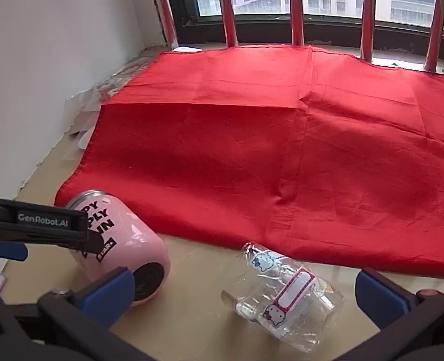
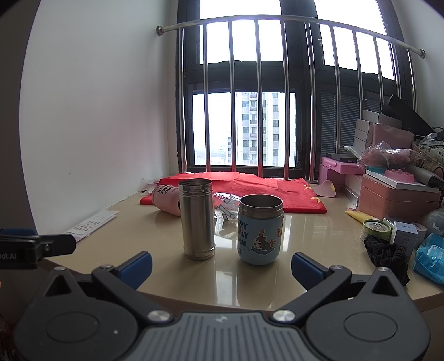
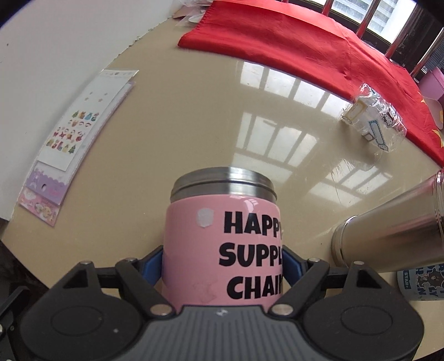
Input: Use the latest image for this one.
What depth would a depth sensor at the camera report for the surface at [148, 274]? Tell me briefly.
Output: Around 0.103 meters.
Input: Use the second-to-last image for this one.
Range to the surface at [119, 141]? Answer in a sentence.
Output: I'd estimate 0.777 meters.
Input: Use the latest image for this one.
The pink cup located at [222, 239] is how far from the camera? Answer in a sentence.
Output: The depth is 0.097 meters.
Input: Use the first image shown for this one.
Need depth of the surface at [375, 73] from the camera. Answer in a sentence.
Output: I'd say 0.521 meters.
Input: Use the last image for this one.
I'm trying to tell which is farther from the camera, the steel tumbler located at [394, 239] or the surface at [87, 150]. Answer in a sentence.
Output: The surface at [87, 150] sits farther back.
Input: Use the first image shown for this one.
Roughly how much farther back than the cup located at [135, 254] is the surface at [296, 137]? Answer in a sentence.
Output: I'd say 0.132 meters.
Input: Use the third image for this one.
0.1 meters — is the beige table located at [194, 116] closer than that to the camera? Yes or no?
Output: No
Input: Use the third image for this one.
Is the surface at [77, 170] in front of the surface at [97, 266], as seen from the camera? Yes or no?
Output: No
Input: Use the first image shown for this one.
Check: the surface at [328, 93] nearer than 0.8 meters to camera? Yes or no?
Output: Yes
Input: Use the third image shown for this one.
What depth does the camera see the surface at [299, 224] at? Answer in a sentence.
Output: Its depth is about 0.199 meters.
